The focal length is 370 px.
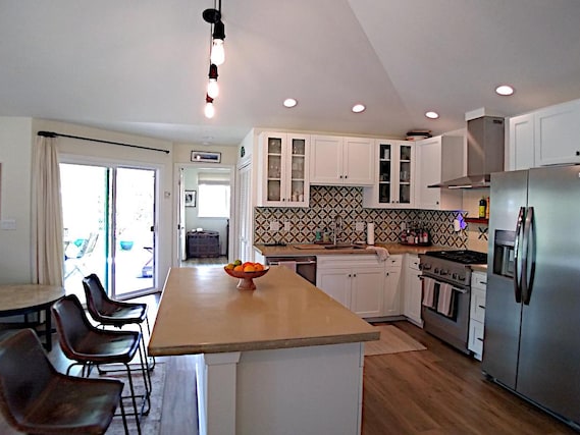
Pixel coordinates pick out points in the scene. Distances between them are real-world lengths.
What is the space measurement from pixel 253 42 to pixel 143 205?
10.9 ft

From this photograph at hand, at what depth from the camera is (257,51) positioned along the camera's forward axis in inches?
135

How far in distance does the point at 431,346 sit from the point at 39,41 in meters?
4.62

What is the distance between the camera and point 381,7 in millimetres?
2890

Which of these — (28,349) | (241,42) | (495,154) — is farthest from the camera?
(495,154)

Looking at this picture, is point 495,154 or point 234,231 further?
point 234,231

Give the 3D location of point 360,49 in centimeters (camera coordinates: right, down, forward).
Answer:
(65, -156, 345)

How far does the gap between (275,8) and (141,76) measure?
5.06ft

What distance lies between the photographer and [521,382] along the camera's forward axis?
280 cm

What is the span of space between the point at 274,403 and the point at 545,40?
310cm

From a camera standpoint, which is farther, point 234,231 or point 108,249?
point 234,231

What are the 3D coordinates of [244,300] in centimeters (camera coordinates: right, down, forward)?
(-27, 48, 215)

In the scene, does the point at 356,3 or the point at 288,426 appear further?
the point at 356,3

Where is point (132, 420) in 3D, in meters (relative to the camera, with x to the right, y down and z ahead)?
(-1.05, 1.34, 2.44)

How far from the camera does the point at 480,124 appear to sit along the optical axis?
390 cm

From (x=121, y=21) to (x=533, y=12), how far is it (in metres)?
3.06

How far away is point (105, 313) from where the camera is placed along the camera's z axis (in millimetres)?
2783

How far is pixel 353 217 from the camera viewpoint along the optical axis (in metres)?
5.09

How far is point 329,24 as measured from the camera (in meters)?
3.14

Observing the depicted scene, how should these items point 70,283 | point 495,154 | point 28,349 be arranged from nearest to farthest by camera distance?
point 28,349 < point 495,154 < point 70,283

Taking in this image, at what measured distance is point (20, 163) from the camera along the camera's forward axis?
4.14 m

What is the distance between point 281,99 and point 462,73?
1795mm

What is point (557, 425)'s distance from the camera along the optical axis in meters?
2.53
